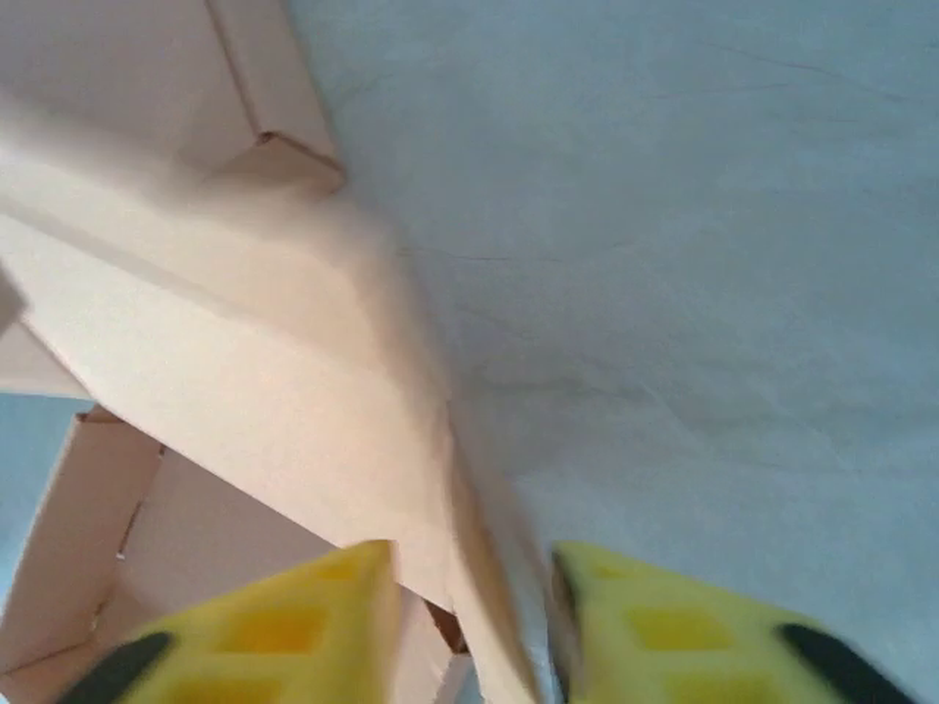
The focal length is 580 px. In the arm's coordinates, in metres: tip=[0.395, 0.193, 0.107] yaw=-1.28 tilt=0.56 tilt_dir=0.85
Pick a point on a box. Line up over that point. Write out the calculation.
Box: at (141, 536)
Going straight down, the gripper lands at: (564, 467)
Gap right in the picture ≈ -0.171 m
Gap up in the picture ≈ -0.037 m
Picture right, in the arm's axes = (cos(yaw), sin(yaw)) = (cos(-1.28), sin(-1.28)) = (0.287, -0.958)
Picture up, in the arm's axes = (-sin(yaw), cos(yaw)) = (0.958, 0.287)
Move = gap right × picture right + gap up × picture up = -0.171 × (0.287, -0.958) + (-0.037) × (0.958, 0.287) = (-0.085, 0.153) m
New position = tip + move = (0.395, 0.193) + (-0.085, 0.153) = (0.310, 0.346) m
Distance to move = √((-0.085)² + 0.153²) = 0.175 m
Already lined up (within 0.02 m)? 0.175 ≥ 0.02, so no
